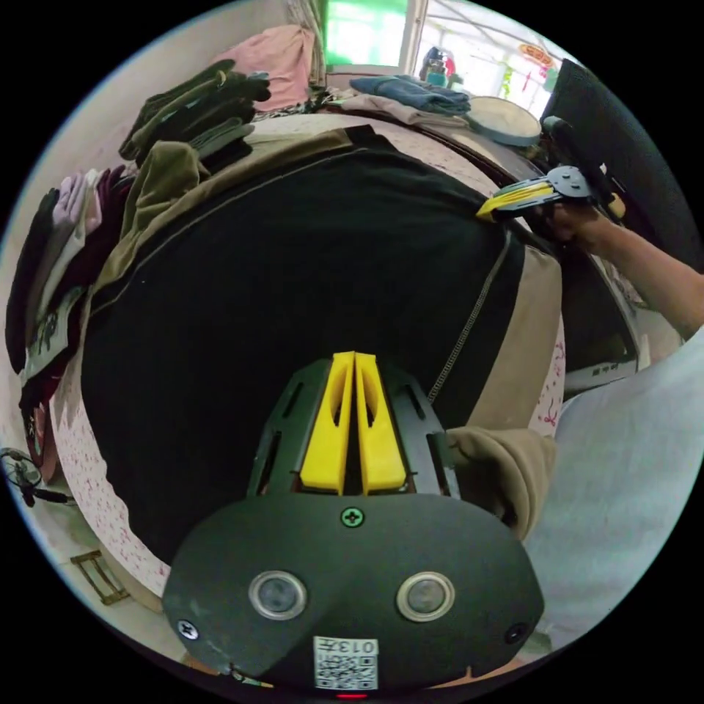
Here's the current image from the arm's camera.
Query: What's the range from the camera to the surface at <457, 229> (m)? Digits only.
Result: 0.230
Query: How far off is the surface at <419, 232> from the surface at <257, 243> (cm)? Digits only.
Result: 20.1
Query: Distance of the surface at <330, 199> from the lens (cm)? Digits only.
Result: 23.6
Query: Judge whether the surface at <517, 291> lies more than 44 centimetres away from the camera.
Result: no
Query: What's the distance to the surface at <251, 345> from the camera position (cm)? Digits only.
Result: 18.2
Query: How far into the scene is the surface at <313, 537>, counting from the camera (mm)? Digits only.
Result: 41
